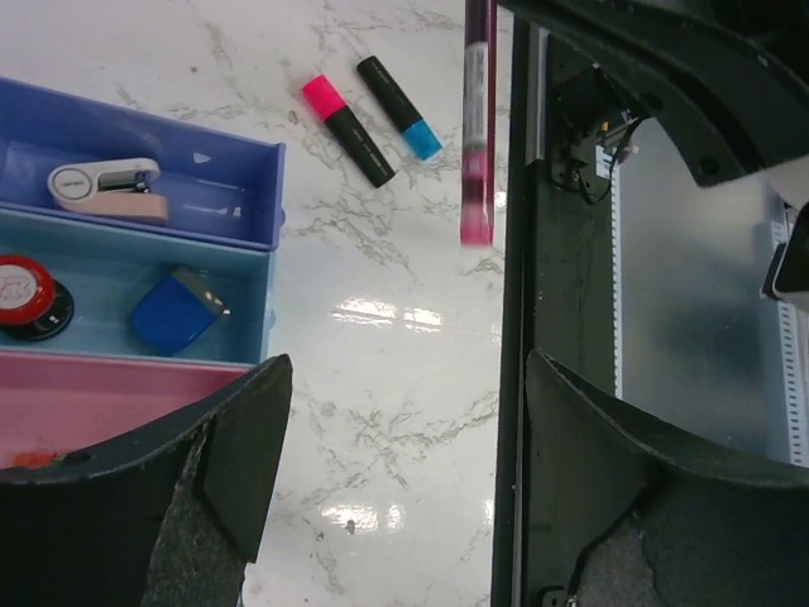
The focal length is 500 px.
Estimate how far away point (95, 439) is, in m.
0.316
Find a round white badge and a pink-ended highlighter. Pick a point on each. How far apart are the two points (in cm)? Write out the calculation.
Round white badge: pixel (18, 283), depth ≈ 24.9 cm
Pink-ended highlighter: pixel (482, 28), depth ≈ 14.4 cm
Difference in the image plane ≈ 23.2 cm
Depth difference = 24.9 - 14.4 = 10.5 cm
Straight-line distance = sqrt(difference in the image plane^2 + depth difference^2) = sqrt(23.2^2 + 10.5^2) = 25.5 cm
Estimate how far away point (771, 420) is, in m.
0.672
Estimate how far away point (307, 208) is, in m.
0.413
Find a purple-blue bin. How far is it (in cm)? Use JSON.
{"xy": [220, 182], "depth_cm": 37.9}
